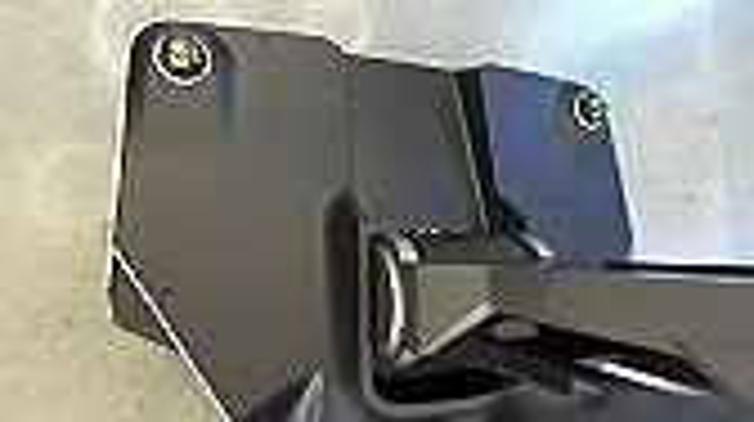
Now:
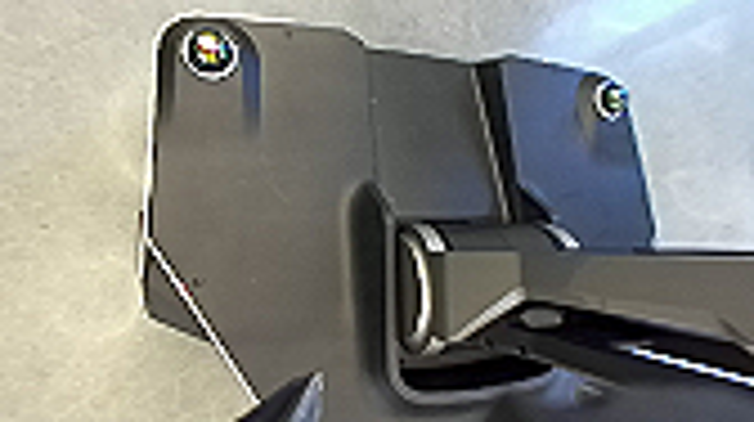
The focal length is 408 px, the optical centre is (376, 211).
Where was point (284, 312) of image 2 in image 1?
[256, 323]
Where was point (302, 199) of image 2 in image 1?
[277, 208]
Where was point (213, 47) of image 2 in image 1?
[186, 51]
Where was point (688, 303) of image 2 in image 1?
[650, 321]
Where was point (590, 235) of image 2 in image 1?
[566, 244]
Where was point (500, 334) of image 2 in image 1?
[469, 348]
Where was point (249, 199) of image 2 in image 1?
[221, 207]
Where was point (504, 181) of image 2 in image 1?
[482, 189]
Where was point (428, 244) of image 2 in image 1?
[401, 254]
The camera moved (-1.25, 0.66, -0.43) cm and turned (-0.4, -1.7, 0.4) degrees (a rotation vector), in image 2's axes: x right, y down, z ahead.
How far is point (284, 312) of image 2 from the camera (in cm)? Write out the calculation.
Same point in image 1: (256, 323)
Lens distortion: small
Without the rotation = (256, 323) rotated by (0.4, 1.7, -0.4) degrees = (270, 320)
Shift in x = 270 - 284 = -14 px
Pixels from centre = 270 - 376 = -106 px
Depth = (focal length × move right - pixels from centre × move ahead) / shift = (408 × (-1.25) - (-106) × (-0.43)) / (-14) = (-510 - 45.58) / (-14) = -555.58 / (-14) = 39.7 cm
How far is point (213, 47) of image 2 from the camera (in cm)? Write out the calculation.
Same point in image 1: (186, 51)
Lens distortion: small
Without the rotation = (186, 51) rotated by (0.4, 1.7, -0.4) degrees = (199, 51)
Shift in x = 199 - 213 = -14 px
Pixels from centre = 199 - 376 = -177 px
Depth = (focal length × move right - pixels from centre × move ahead) / shift = (408 × (-1.25) - (-177) × (-0.43)) / (-14) = (-510 - 76.11) / (-14) = -586.11 / (-14) = 41.9 cm
